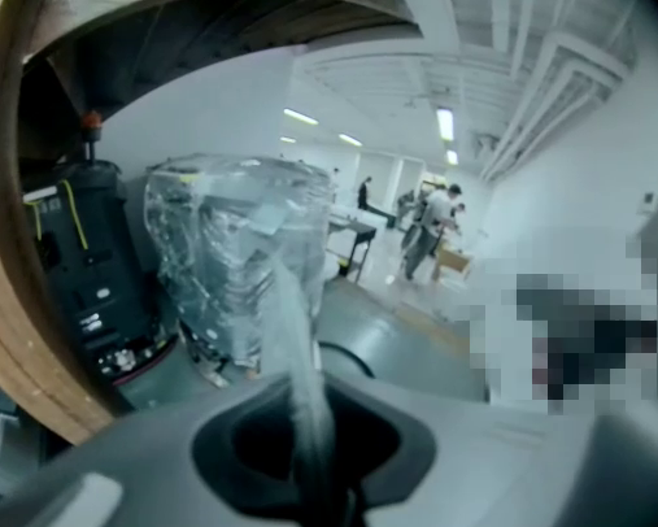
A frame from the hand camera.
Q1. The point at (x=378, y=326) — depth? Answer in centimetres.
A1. 159.3 cm

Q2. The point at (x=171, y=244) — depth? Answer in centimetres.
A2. 54.0 cm

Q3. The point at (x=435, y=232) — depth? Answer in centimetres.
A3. 261.8 cm

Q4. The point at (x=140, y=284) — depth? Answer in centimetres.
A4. 68.4 cm

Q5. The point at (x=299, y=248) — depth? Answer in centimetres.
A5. 72.4 cm

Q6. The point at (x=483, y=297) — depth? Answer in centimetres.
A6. 208.1 cm

